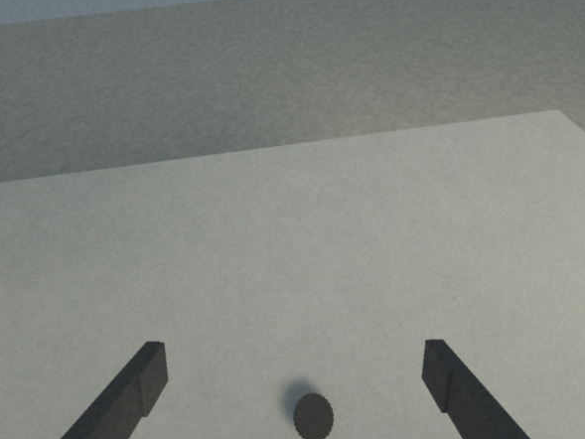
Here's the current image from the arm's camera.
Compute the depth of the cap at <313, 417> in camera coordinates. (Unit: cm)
Approximately 25.7 cm.
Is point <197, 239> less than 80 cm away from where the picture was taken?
Yes
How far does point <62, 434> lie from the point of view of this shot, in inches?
Its depth is about 10.9 in.
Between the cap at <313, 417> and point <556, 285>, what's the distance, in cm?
Looks like 31.3 cm.
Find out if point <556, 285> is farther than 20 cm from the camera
Yes
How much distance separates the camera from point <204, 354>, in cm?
About 30.8 cm.
